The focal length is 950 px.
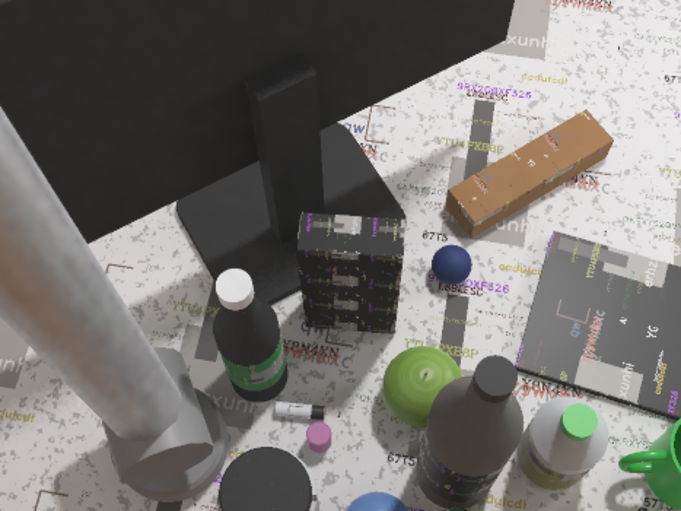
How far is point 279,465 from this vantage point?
82.0 cm

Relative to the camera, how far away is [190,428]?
32.22 inches

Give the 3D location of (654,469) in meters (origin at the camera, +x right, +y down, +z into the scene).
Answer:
(0.299, 0.204, 0.908)

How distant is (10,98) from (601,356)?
623mm

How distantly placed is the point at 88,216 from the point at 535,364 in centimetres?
46.7

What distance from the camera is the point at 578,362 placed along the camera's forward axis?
0.975m

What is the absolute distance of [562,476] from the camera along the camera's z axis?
2.830 ft

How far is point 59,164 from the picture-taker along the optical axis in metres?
0.768

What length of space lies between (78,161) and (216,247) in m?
0.279

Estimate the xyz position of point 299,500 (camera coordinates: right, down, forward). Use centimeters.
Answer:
(-3.5, 20.9, 80.6)

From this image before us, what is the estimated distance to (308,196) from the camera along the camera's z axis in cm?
97.8

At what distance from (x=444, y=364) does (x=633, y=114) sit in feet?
1.351

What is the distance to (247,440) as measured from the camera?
954 mm

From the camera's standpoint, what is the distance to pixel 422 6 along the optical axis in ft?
2.801

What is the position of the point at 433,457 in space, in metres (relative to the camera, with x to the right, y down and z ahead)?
(0.079, 0.171, 0.802)

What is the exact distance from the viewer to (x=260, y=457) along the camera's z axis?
2.699 feet

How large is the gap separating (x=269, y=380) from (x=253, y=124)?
0.245m
